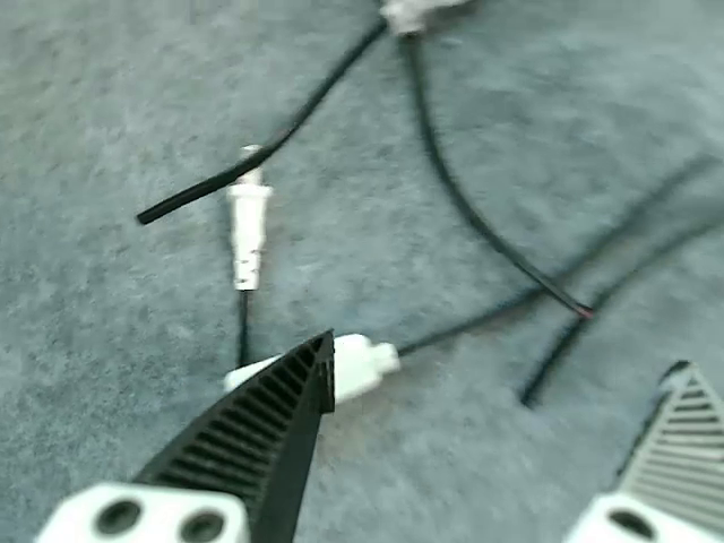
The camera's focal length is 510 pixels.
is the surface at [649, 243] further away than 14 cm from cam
yes
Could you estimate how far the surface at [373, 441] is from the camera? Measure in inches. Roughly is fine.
Somewhere near 7 in.
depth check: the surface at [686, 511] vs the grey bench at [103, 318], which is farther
The grey bench at [103, 318] is the farther one.
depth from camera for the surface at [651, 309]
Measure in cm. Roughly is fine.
18 cm or so.
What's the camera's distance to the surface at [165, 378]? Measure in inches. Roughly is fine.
I'd estimate 8 in.
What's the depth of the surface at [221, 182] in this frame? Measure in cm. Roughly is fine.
19 cm, roughly.
